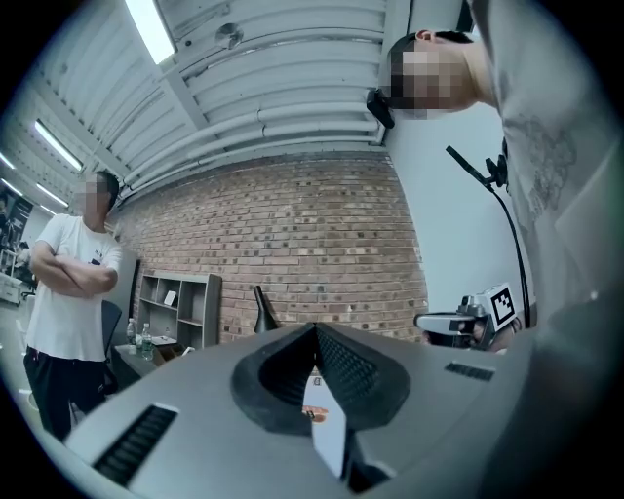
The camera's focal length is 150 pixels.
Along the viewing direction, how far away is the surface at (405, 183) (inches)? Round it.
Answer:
Roughly 40in.
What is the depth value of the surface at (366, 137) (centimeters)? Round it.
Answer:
I'd estimate 108cm.
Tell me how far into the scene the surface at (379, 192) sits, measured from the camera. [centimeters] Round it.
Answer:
Depth: 106cm.
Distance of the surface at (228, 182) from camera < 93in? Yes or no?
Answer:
Yes
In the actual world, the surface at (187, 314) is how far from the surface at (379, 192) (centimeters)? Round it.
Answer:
The distance is about 171cm.
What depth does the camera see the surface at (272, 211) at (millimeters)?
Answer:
Roughly 1066mm.
